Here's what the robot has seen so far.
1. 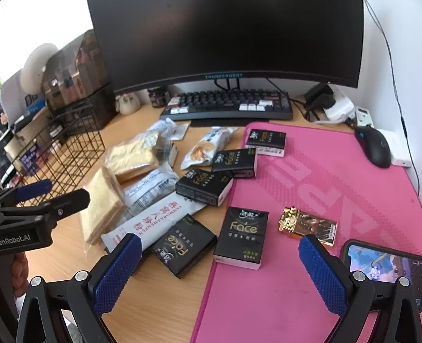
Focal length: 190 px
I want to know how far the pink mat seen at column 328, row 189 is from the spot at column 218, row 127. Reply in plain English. Just about 22.3 centimeters.
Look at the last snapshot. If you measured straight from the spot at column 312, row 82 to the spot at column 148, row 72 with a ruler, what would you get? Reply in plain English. ~41.2 centimeters
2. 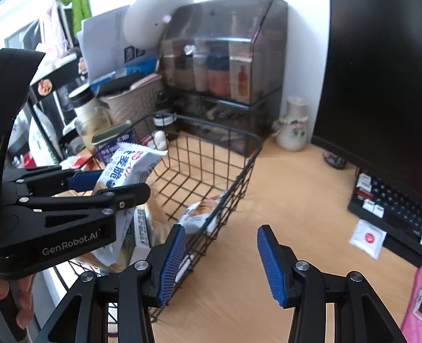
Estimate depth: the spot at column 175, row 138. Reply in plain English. Roughly 45.7 centimeters.
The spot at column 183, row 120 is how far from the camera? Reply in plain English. 44.4 centimeters from the camera.
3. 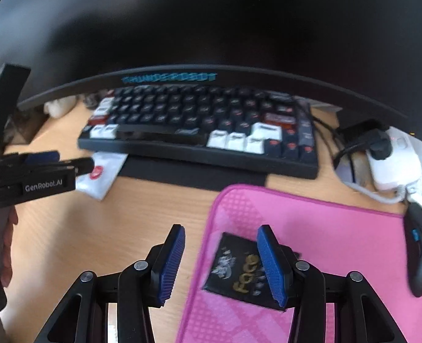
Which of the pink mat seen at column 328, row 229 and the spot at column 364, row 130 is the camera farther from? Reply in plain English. The spot at column 364, row 130, it's more distant.
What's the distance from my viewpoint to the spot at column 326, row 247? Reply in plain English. 13.7 centimeters, roughly.
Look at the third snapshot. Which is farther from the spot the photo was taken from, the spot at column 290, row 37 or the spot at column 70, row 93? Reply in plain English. The spot at column 70, row 93, I'd say.
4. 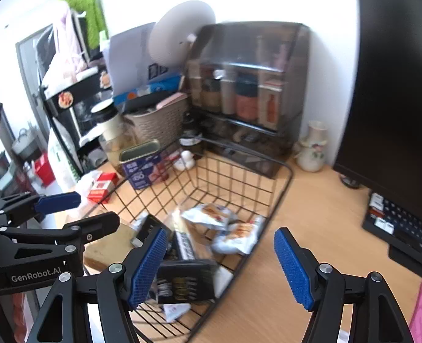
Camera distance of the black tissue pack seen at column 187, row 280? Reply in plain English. The black tissue pack seen at column 187, row 280 sits about 17.5 centimeters away.
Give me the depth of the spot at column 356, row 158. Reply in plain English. Close to 22.3 centimeters.
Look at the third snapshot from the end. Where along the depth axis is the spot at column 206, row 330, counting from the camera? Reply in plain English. Looks like 17.0 centimeters.
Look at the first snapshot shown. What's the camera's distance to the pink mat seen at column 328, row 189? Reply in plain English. Roughly 23.0 centimeters from the viewpoint.
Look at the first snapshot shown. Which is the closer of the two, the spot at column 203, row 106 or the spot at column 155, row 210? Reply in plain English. That would be the spot at column 155, row 210.
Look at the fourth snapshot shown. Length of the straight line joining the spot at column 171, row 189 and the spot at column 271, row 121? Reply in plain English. approx 25.2 centimeters
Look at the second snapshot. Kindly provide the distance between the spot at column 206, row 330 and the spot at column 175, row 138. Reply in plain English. That's roughly 40.5 centimeters.
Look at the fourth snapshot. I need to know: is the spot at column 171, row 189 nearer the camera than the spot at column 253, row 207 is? no
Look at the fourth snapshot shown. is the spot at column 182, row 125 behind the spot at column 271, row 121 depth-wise yes
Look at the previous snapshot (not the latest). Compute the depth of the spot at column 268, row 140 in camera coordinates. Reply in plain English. 18.3 centimeters or so.
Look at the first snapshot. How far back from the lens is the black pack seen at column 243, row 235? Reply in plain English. The camera is 18.4 centimeters from the black pack seen at column 243, row 235.
